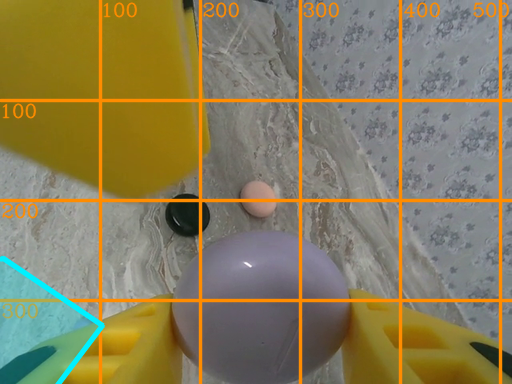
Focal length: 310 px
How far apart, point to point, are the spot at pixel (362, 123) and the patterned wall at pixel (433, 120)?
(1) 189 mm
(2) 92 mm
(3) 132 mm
3
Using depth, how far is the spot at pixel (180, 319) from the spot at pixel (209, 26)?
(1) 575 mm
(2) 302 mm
1
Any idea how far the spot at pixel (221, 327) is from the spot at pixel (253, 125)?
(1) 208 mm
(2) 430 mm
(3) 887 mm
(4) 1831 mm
2
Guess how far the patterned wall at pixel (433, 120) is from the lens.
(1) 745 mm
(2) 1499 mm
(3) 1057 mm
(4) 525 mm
4
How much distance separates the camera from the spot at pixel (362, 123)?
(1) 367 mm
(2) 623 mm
2
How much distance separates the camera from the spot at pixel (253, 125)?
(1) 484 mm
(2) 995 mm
1
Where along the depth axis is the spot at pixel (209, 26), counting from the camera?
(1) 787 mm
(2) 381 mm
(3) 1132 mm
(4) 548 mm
4
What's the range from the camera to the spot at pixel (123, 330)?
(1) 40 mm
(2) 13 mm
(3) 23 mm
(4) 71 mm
4
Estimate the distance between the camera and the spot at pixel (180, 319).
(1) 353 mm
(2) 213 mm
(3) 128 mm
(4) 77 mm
4
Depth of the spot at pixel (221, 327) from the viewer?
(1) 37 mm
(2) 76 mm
2
